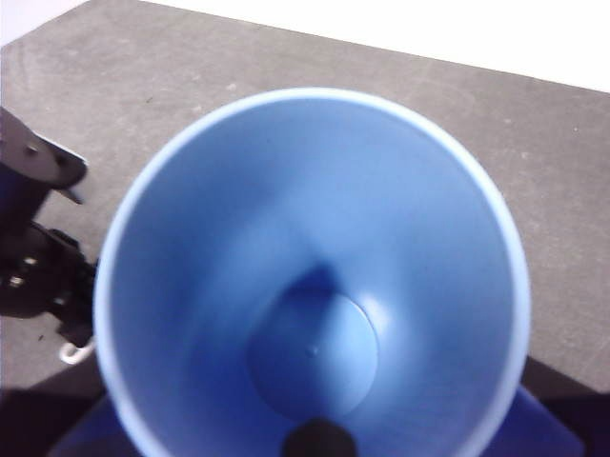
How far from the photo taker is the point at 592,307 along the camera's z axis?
15.81 inches

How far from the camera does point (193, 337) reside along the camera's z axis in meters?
0.107

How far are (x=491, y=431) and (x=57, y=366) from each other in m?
0.402

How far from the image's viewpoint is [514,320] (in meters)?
0.075

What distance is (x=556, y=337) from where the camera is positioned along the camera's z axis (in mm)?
382

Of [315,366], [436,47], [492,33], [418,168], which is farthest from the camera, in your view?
[436,47]

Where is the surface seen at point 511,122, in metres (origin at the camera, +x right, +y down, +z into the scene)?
(0.267, -0.141, 0.581)

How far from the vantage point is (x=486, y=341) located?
0.267 feet

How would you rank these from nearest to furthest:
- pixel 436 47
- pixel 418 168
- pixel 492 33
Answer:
pixel 418 168 → pixel 492 33 → pixel 436 47

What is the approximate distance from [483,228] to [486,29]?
0.650 m

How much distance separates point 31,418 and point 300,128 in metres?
0.073

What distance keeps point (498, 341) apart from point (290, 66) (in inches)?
26.39

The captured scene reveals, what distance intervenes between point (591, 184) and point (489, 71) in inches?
10.02

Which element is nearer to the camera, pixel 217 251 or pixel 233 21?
pixel 217 251

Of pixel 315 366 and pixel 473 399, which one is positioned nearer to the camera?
pixel 473 399

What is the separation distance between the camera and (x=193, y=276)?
0.107 metres

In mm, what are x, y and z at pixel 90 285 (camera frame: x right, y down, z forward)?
(-165, 43, 319)

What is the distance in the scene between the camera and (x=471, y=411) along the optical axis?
74 mm

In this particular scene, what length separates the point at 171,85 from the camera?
65.2cm

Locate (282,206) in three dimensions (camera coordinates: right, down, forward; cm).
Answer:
(-0.8, -0.6, 12.0)

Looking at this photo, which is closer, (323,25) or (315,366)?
(315,366)

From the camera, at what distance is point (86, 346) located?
14.63 inches
